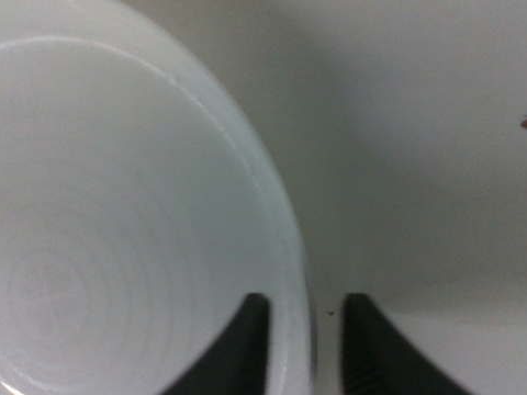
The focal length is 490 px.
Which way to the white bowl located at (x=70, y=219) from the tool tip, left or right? left
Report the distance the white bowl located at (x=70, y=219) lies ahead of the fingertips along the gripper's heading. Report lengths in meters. 0.028 m
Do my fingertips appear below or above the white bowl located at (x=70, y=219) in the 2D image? below
